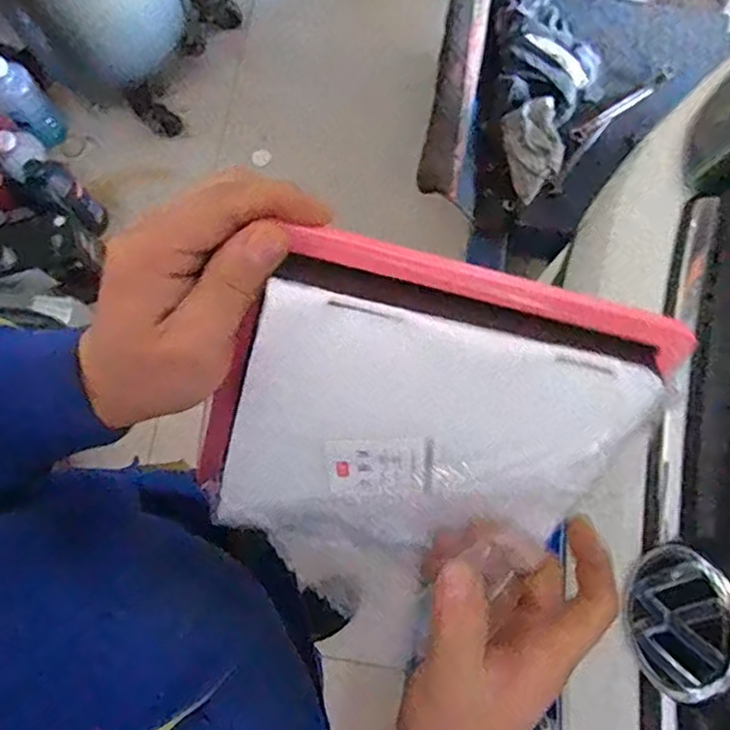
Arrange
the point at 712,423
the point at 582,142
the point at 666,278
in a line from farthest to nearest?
the point at 582,142
the point at 666,278
the point at 712,423

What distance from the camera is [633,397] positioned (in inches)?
11.32

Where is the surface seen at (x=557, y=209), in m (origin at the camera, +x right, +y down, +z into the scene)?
(0.386, -0.311, 1.321)

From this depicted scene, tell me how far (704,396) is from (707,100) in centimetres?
33.1

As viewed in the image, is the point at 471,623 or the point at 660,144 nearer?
the point at 471,623

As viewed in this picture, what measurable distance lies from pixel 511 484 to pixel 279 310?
14.0 cm

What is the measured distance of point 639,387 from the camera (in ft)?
0.937

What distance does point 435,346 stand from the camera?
0.272 metres

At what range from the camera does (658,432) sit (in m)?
0.609

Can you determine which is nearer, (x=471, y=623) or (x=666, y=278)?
(x=471, y=623)

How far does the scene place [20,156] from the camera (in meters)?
1.365

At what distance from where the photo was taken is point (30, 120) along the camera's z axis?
1.488 m

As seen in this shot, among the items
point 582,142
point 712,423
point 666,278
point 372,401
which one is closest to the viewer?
point 372,401

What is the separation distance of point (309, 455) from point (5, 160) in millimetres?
1363

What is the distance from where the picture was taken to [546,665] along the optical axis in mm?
298

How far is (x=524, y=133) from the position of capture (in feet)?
4.104

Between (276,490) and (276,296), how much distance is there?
117 millimetres

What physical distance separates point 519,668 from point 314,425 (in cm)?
14.3

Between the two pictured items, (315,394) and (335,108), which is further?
(335,108)

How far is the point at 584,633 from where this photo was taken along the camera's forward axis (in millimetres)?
302

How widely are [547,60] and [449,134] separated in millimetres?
256

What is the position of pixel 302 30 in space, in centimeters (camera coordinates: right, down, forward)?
(-17.1, -92.1, 181.4)

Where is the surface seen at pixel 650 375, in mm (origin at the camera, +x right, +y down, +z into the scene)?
(123, 5, 284)
